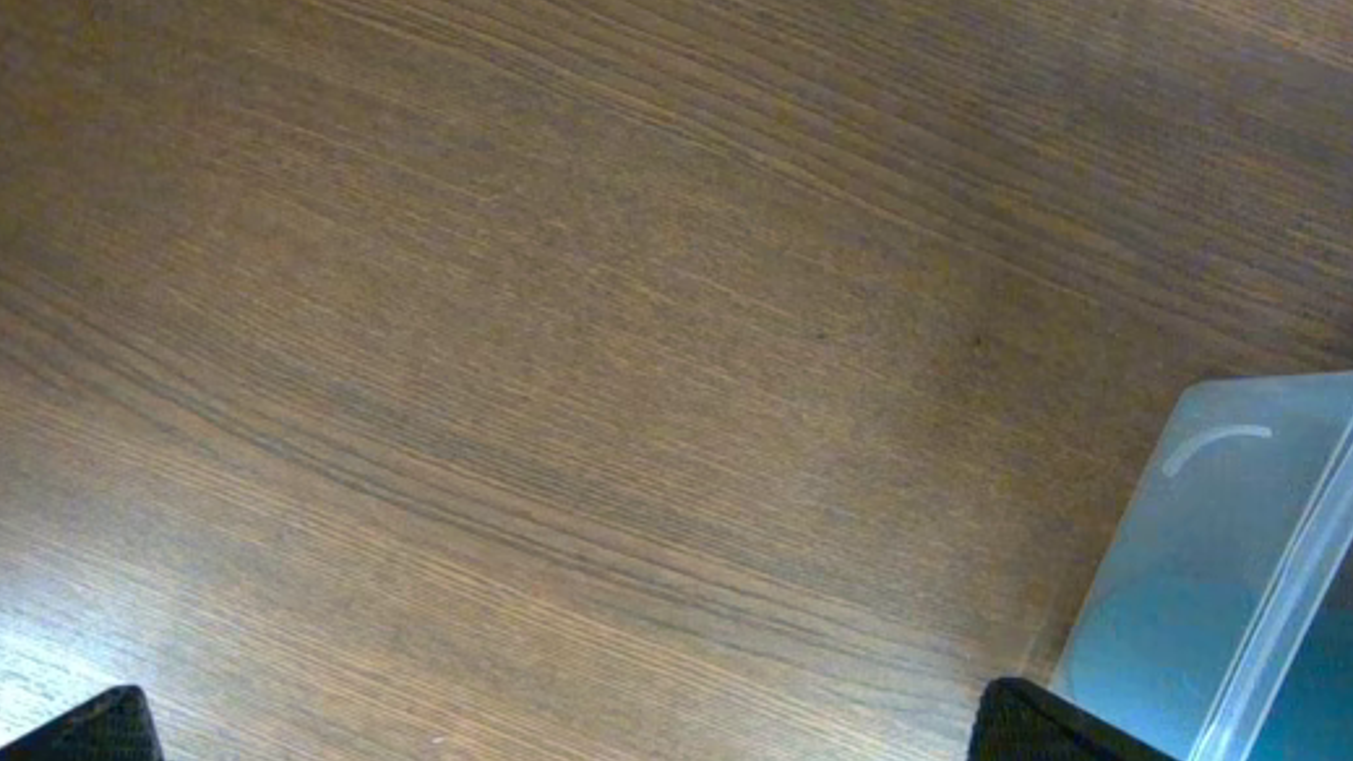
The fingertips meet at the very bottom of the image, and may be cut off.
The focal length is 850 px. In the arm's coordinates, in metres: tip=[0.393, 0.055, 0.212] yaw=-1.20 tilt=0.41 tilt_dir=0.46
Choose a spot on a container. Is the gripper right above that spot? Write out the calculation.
Container: pixel (1236, 647)
Spot straight below the gripper: (595, 493)
Error right in the image: about 0.162 m
Error up in the image: about -0.024 m
Image right, in the arm's axes = (cos(yaw), sin(yaw)) = (cos(-1.20), sin(-1.20)) = (0.362, -0.932)
Image up, in the arm's axes = (-sin(yaw), cos(yaw)) = (0.932, 0.362)
Move = error right * image right + error up * image up = 0.162 * (0.362, -0.932) + (-0.024) * (0.932, 0.362) = (0.036, -0.160) m
New position = tip + move = (0.393, 0.055) + (0.036, -0.160) = (0.429, -0.105) m
Distance to move = sqrt(0.036^2 + (-0.160)^2) = 0.164 m
Lined up (within 0.02 m)? 0.164 >= 0.02, so no
